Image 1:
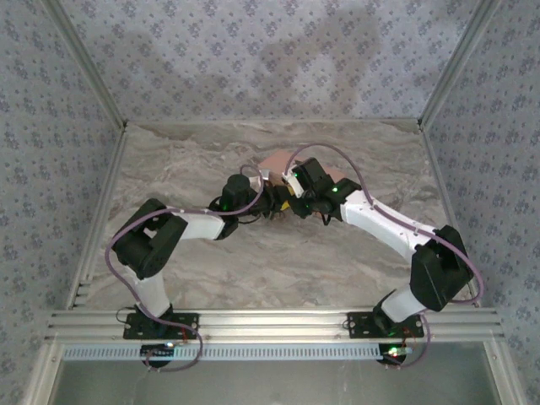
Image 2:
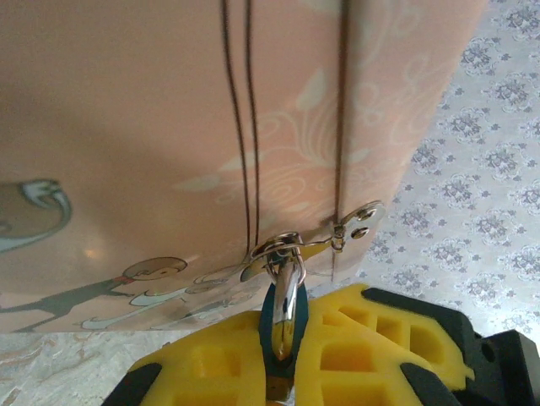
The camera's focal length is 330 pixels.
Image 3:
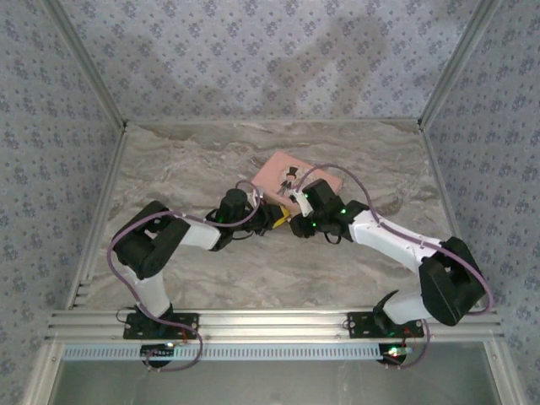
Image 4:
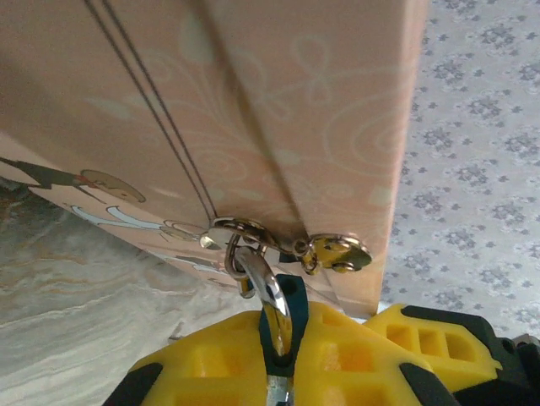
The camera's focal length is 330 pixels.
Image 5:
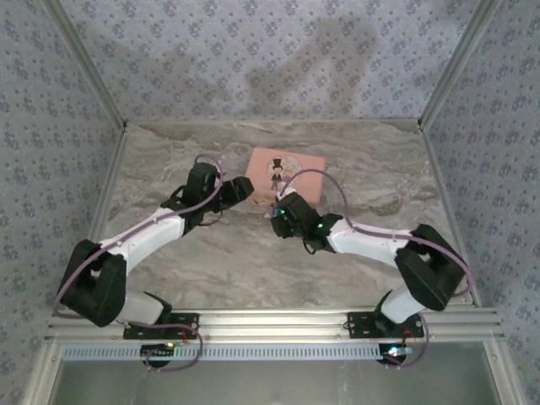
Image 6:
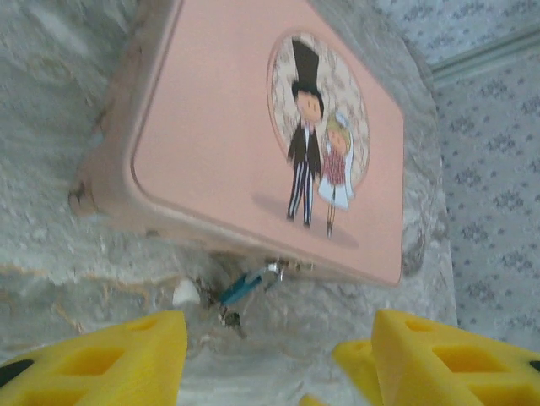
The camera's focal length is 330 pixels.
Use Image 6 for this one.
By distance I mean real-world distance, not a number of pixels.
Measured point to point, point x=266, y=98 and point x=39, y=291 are 16.0 cm apart.
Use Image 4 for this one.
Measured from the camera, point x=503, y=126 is 55.8 cm away.
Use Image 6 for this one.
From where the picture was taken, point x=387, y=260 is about 26.9 cm away.
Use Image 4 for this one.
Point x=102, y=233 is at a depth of 12.4 cm.
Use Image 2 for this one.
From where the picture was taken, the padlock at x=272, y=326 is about 7.6 cm away.
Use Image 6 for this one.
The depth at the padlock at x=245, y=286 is 22.5 cm.
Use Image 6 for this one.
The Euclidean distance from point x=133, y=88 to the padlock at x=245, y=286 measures 13.9 cm.
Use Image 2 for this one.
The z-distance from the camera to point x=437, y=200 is 60.2 cm.
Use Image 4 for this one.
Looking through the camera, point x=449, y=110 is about 58.3 cm away.
